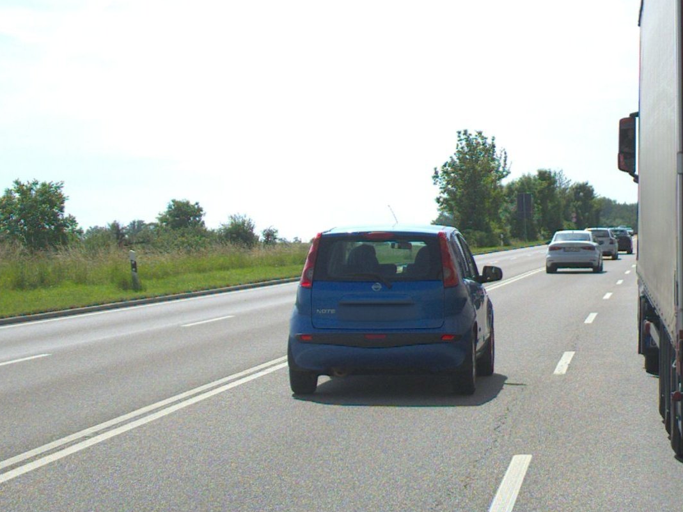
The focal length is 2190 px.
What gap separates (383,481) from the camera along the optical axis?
43.5 feet

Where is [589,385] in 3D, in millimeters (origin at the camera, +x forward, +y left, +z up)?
(20970, -2380, -1235)

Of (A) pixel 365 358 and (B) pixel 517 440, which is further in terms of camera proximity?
(A) pixel 365 358

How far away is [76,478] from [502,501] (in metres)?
2.81

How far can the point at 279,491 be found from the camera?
12.9 m

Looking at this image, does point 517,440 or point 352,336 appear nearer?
point 517,440

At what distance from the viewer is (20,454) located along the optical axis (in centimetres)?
1514

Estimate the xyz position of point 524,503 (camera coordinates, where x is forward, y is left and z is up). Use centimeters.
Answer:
(1210, -101, -136)

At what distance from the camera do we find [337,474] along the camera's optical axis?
44.8ft

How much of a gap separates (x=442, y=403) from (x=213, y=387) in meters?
2.95

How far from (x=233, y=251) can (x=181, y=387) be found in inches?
1780

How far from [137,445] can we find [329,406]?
3485 mm

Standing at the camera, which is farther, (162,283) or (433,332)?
(162,283)

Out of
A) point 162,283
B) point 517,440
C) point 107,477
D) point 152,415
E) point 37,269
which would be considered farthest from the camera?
point 162,283

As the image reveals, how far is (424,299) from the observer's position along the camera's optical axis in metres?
18.2

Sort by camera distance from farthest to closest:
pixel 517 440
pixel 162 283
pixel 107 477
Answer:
pixel 162 283 → pixel 517 440 → pixel 107 477

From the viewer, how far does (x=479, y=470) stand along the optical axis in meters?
13.9

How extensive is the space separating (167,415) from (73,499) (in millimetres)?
5309

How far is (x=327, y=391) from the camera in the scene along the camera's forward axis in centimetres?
2022

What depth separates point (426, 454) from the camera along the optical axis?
48.5 ft

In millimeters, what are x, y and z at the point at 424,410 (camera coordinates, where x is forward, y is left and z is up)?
(18380, -692, -1284)

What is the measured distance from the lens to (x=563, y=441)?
51.5 feet

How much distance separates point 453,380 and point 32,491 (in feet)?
20.5
